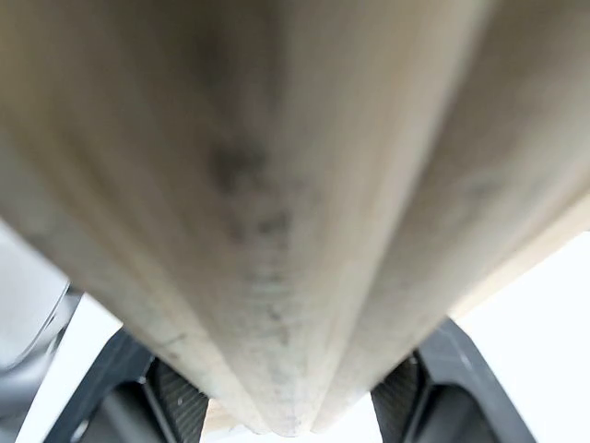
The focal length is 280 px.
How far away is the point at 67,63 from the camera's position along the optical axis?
46mm

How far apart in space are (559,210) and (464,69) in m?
0.030

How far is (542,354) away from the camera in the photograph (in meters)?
0.256

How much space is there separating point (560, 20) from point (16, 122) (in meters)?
0.111

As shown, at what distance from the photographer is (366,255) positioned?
1.87 inches

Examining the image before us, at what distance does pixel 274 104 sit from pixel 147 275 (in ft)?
0.139

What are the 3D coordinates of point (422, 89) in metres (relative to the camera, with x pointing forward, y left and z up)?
(0.049, -0.023, 0.026)

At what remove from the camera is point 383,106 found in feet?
0.184

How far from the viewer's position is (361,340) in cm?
5.7

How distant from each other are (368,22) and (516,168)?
35mm

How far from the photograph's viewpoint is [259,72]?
4.2 centimetres

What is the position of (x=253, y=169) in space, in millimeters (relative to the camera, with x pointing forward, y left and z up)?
(46, 6, 11)

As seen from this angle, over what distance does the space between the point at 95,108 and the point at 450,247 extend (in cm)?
6.9

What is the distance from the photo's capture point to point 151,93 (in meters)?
0.059

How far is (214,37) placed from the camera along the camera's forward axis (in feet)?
0.123

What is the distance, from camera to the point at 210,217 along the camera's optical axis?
46 mm

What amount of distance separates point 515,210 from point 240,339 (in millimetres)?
57

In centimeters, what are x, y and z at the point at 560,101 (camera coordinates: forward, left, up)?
(4.4, -4.3, 2.2)
